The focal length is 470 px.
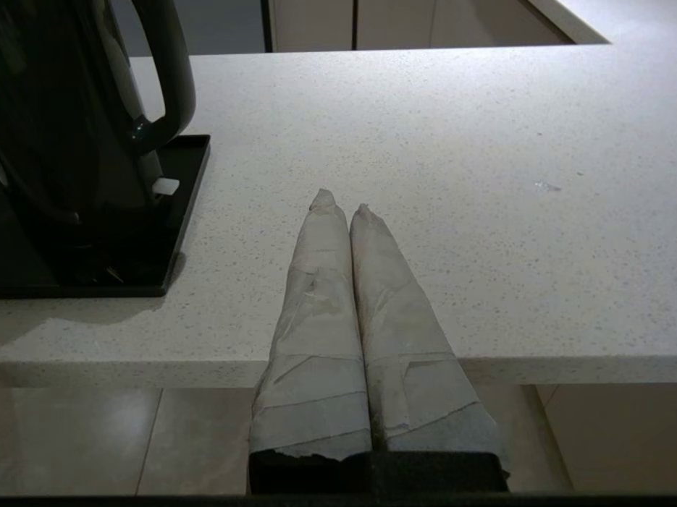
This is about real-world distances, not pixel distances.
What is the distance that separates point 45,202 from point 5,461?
1.04 meters

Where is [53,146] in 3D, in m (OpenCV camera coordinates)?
(-0.211, -0.079, 0.332)

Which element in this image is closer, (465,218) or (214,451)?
(465,218)

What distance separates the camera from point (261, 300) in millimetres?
373

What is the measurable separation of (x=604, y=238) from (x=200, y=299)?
359 millimetres

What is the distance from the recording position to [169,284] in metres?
0.39

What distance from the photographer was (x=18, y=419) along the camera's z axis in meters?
1.12

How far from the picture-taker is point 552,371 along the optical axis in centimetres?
35.5

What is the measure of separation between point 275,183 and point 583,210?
303mm

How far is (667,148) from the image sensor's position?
0.54 meters

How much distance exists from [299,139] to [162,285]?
0.26 metres

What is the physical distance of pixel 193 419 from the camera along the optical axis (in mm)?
1137

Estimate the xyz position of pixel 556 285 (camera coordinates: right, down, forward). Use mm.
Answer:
(177, 26, 393)

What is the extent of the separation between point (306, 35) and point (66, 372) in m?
1.74

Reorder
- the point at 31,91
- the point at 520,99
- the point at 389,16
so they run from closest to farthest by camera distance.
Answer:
the point at 31,91, the point at 520,99, the point at 389,16

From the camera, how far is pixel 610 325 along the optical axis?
367 mm

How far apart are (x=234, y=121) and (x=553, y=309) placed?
0.42m

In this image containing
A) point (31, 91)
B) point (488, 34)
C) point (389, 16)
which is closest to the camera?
point (31, 91)

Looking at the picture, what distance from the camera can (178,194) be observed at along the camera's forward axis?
466 millimetres

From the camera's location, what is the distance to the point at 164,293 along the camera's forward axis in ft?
1.22

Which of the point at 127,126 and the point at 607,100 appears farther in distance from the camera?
the point at 607,100

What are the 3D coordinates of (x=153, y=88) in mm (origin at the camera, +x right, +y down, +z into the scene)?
(-266, -237, 656)

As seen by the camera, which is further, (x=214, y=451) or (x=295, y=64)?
(x=214, y=451)
